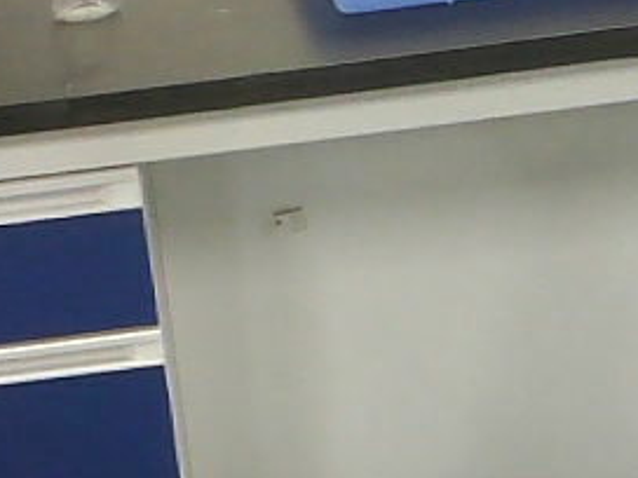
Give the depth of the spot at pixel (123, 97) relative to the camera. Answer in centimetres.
It's 85 centimetres away.
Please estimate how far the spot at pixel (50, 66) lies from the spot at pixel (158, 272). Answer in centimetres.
About 20 centimetres, straight-line.
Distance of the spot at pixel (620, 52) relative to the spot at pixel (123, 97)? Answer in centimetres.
That's roughly 37 centimetres.
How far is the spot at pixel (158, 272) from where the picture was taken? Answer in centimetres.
The depth is 100 centimetres.
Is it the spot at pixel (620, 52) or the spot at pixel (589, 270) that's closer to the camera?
That would be the spot at pixel (620, 52).
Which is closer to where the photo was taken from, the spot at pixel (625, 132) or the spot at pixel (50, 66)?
The nearer one is the spot at pixel (50, 66).
